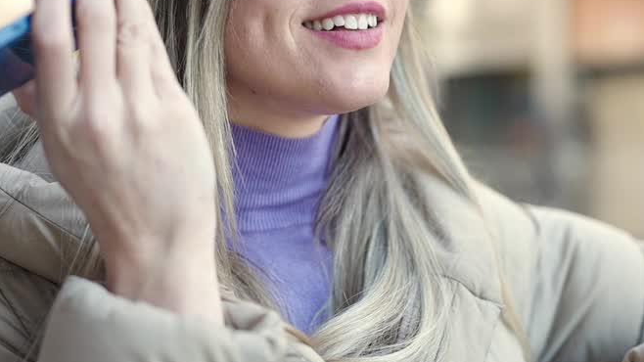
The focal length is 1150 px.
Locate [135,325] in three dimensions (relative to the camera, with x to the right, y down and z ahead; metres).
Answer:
(-0.18, 0.14, 1.14)

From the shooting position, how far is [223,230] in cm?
159

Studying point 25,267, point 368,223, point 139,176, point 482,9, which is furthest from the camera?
point 482,9

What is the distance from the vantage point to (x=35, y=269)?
4.56 feet

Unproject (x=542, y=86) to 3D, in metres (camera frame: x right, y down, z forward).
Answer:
(3.24, -1.39, 16.79)

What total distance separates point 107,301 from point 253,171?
57 cm

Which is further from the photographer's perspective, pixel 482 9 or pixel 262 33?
pixel 482 9

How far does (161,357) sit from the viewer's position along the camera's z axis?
1.13 meters

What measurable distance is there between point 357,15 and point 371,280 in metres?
0.38

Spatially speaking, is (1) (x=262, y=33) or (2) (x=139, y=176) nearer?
(2) (x=139, y=176)

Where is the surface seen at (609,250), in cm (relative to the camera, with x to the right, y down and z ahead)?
(45, 11, 180)

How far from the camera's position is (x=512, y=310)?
164cm

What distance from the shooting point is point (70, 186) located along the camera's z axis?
46.9 inches

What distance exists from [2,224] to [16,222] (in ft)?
0.06

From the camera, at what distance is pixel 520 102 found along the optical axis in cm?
1741

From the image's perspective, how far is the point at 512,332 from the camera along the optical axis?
164 cm

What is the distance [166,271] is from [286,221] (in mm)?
565

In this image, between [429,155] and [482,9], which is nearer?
[429,155]

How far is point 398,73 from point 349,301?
44 cm

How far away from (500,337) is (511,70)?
53.1 feet

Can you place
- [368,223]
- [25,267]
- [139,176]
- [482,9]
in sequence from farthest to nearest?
[482,9] → [368,223] → [25,267] → [139,176]

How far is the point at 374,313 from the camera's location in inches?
60.7

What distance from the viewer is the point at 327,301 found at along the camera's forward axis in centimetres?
168
